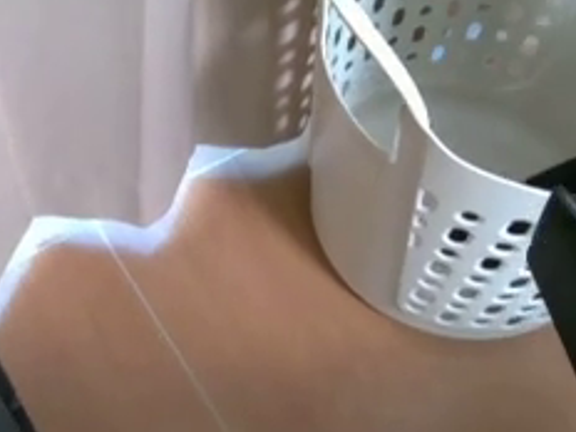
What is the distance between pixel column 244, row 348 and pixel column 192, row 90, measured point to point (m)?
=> 0.270
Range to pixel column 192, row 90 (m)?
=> 0.805
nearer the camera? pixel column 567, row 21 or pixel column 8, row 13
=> pixel column 8, row 13
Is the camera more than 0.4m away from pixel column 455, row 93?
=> yes
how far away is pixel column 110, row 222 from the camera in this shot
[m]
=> 0.909
